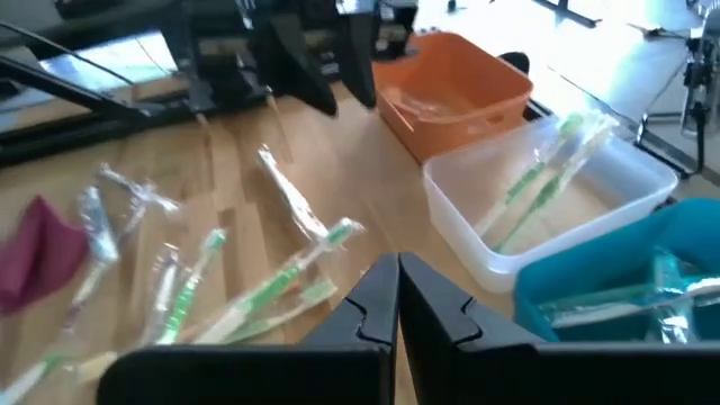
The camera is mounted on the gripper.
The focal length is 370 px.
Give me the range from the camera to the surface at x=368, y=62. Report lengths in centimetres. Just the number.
25.6
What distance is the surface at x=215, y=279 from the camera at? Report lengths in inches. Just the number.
13.5
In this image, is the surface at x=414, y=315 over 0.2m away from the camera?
No.
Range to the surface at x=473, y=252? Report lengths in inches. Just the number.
11.6
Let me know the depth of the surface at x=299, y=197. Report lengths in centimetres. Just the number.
40.2
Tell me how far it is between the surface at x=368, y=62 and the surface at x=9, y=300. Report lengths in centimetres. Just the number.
38.5
